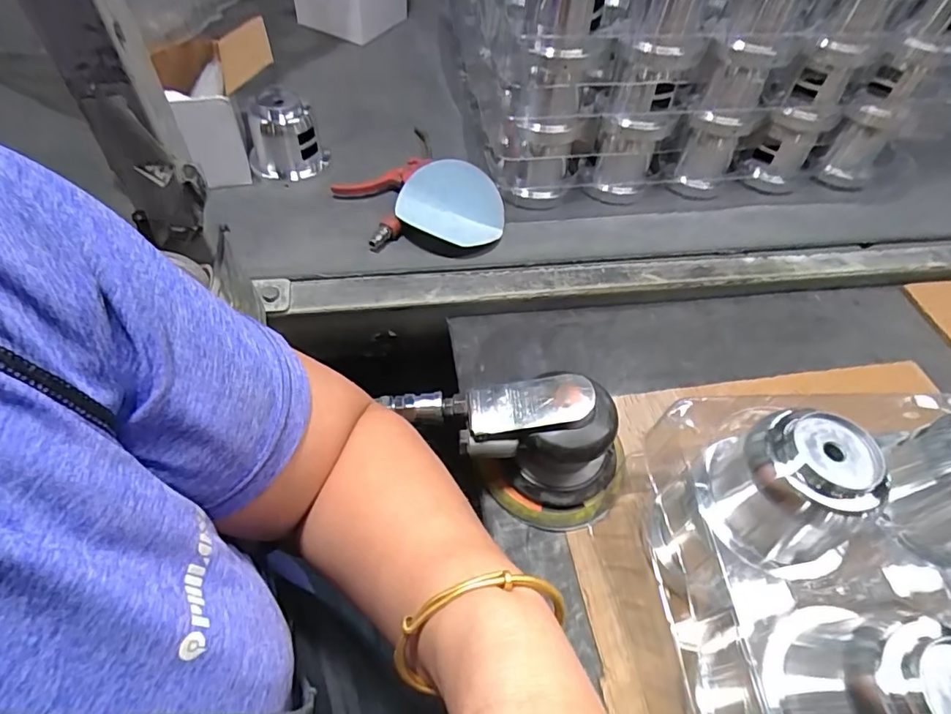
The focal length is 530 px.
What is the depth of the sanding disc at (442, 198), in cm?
56.1
